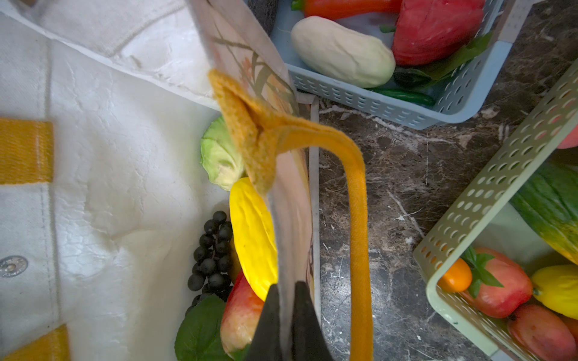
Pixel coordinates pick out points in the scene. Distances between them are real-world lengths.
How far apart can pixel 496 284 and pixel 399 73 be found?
21.3 centimetres

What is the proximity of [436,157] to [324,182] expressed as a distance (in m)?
0.136

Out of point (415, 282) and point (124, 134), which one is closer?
point (124, 134)

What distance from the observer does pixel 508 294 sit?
0.181 m

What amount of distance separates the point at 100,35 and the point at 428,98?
286 mm

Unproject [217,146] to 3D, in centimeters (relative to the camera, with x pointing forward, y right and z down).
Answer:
(21.9, -7.8, -3.3)

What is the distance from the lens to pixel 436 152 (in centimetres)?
24.3

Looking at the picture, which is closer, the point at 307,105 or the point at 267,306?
the point at 267,306

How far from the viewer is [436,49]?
0.666ft

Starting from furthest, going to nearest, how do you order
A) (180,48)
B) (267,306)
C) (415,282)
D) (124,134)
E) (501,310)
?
(415,282) > (501,310) > (124,134) > (180,48) > (267,306)

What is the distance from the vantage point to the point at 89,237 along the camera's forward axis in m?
0.155

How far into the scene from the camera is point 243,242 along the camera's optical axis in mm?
193

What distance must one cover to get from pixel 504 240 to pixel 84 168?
40.0cm

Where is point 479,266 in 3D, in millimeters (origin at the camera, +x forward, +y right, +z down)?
(188, 178, 76)

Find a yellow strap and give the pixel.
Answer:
[356, 203]

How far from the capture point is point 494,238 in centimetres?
22.7

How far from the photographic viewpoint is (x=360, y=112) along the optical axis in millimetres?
266

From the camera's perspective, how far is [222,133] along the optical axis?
8.63 inches
